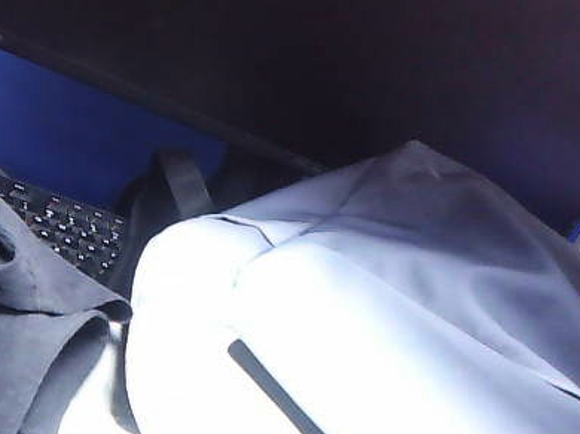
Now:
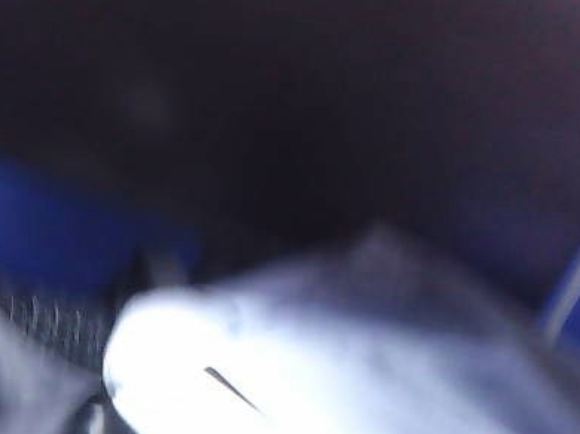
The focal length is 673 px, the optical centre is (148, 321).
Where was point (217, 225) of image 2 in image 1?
[245, 121]
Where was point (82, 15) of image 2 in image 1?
out of view
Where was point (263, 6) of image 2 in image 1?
out of view
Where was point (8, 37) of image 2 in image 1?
out of view
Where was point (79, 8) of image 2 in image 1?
out of view
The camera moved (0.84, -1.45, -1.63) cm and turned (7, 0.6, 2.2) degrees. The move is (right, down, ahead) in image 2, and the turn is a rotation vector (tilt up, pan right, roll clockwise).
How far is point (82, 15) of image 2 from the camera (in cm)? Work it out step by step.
Same point in image 1: out of view, so can't triangulate
Estimated depth ≈ 50.2 cm
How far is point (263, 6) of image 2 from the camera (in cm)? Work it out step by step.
Same point in image 1: out of view, so can't triangulate
Estimated depth ≈ 52.9 cm
